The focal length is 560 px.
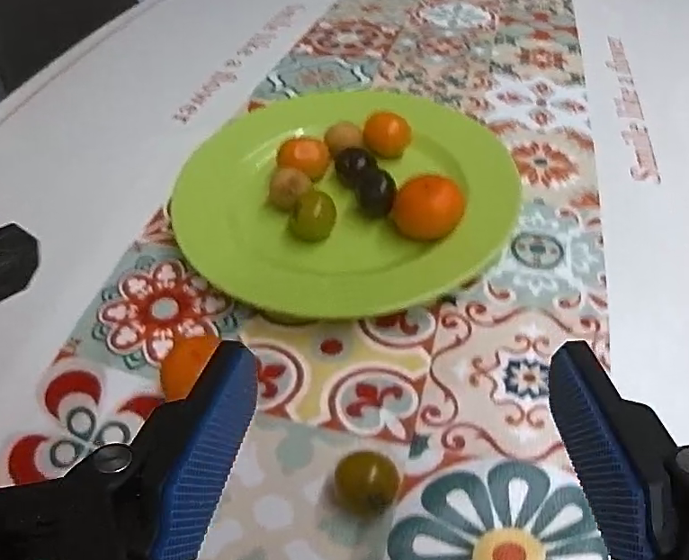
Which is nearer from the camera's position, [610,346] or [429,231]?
[610,346]

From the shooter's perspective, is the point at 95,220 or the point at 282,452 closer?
the point at 282,452

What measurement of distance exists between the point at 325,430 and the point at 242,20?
1.702ft

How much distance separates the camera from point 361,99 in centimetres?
41.0

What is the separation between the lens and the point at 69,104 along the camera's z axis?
1.602 feet

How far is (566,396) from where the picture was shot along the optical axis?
0.107 m

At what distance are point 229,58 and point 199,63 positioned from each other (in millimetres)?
33

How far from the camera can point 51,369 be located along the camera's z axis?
28.0cm

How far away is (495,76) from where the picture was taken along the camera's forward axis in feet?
1.534

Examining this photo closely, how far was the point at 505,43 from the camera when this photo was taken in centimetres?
51.7

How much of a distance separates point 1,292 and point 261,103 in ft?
1.198

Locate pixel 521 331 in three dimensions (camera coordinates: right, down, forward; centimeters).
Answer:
(9.1, 2.9, 28.0)

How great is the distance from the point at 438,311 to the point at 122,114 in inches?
13.59

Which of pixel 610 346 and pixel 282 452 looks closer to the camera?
pixel 282 452

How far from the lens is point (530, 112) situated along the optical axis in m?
0.422

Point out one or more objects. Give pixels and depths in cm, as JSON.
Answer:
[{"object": "runner", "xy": [468, 48], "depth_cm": 50.9}, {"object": "green tomato", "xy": [366, 482], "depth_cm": 21.0}]

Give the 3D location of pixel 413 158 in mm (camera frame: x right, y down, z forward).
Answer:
(47, -83, 375)

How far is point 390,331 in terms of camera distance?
0.287 meters
